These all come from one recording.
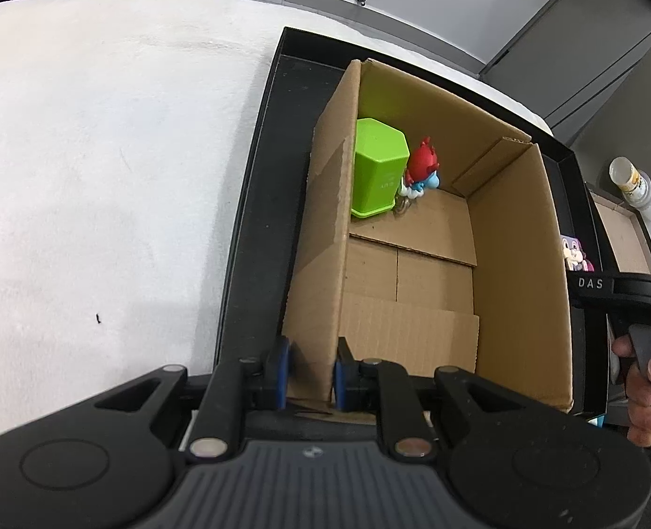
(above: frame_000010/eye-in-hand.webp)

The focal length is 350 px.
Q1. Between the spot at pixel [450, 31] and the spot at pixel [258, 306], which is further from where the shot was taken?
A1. The spot at pixel [450, 31]

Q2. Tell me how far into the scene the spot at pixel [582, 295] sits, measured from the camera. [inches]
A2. 8.0 in

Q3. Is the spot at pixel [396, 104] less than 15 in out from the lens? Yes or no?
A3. Yes

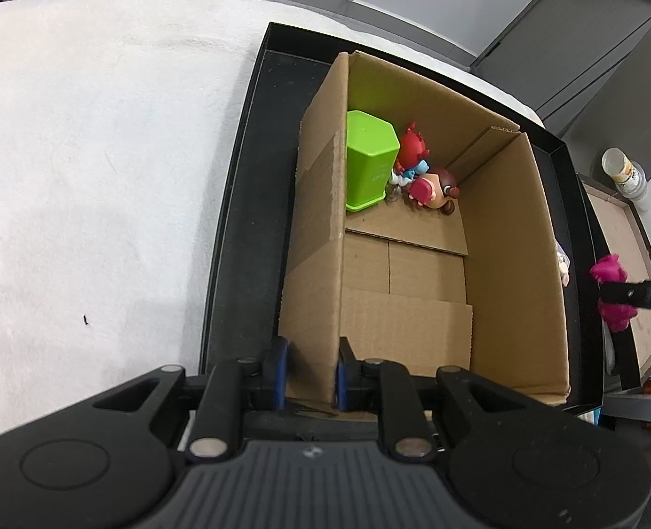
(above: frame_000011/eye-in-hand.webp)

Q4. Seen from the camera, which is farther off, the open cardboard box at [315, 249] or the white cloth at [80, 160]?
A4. The white cloth

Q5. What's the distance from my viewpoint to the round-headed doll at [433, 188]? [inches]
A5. 10.2 in

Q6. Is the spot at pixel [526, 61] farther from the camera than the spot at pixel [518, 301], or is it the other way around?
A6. The spot at pixel [526, 61]

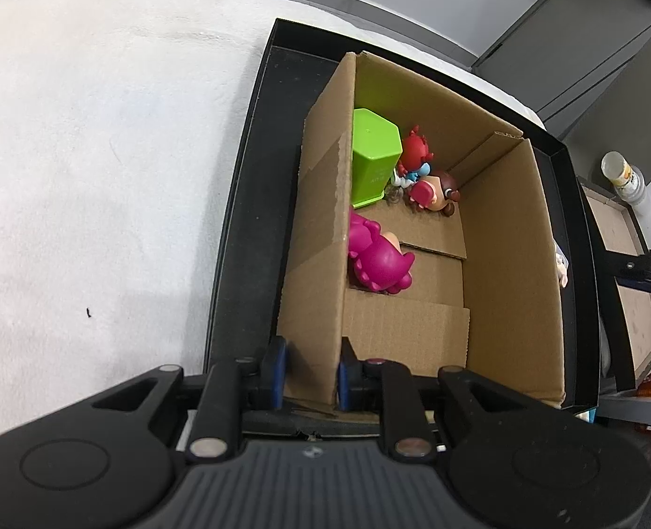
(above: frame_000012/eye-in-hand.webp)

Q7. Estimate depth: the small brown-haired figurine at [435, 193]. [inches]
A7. 10.3 in

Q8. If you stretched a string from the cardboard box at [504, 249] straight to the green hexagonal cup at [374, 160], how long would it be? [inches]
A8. 4.8 in

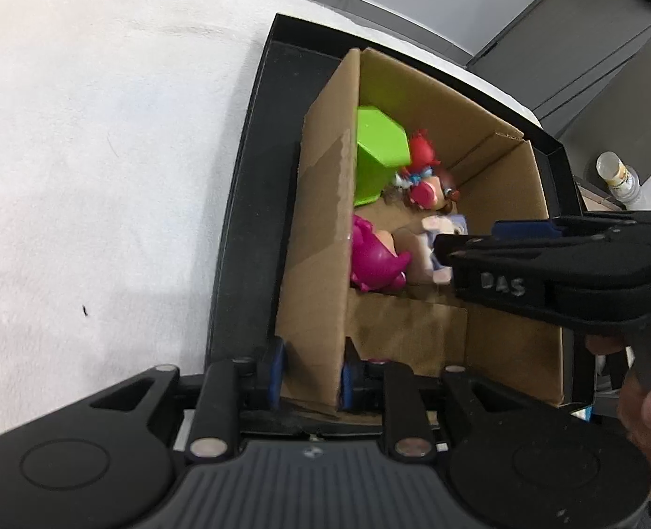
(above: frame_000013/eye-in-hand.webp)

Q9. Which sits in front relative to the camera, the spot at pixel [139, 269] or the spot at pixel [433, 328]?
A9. The spot at pixel [139, 269]

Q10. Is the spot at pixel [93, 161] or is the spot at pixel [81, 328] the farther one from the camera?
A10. The spot at pixel [93, 161]

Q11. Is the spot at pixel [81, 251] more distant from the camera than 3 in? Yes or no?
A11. Yes

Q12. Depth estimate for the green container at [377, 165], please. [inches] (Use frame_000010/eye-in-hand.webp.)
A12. 8.3 in

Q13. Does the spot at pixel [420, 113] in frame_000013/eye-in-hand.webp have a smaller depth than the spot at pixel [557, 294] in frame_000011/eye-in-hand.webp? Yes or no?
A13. No

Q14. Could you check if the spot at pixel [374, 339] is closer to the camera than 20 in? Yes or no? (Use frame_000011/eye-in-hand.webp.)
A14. Yes

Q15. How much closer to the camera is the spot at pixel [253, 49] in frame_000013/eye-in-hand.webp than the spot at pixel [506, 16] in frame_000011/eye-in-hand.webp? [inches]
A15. 30.2 in

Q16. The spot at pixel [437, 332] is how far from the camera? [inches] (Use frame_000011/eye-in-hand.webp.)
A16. 9.6 in

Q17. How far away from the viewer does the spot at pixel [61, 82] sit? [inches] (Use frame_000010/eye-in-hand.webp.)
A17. 8.4 in

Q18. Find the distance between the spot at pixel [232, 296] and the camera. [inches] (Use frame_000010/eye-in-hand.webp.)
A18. 8.6 in

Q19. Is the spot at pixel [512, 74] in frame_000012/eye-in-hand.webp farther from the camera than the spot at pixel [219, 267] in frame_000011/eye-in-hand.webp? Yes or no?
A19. Yes

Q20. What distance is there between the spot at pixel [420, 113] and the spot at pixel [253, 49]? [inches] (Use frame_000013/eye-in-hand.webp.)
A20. 6.7 in

